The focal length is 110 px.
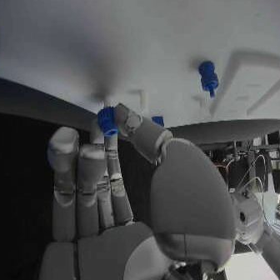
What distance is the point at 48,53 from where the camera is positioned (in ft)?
0.178

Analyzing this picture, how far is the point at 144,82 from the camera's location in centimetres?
10.6

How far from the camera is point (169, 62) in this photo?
0.081 meters

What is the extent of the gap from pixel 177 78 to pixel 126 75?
0.048 meters

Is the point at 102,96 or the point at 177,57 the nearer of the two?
the point at 177,57

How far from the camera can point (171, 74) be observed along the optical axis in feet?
0.313

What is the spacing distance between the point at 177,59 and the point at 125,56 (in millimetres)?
39

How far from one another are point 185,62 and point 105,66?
63mm

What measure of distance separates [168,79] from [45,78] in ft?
0.365

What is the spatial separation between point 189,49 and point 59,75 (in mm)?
102

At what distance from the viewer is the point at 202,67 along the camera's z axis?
0.079m

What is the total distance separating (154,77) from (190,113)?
0.356 feet

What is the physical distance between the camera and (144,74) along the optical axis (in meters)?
0.095

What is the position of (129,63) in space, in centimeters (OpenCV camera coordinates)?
(-0.8, -4.8, 8.2)

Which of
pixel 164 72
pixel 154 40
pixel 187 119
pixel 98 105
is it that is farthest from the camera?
pixel 187 119

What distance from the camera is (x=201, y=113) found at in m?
0.177

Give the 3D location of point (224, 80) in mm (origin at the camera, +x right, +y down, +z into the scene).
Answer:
(82, -49, 88)

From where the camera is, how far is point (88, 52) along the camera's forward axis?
0.065 m

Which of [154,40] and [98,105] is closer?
[154,40]

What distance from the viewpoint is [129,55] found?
7.4cm

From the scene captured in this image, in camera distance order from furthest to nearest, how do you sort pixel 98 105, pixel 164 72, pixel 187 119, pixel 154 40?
pixel 187 119 > pixel 98 105 > pixel 164 72 > pixel 154 40

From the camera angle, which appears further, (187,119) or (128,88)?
(187,119)

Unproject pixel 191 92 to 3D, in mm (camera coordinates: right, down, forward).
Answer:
(60, -45, 120)
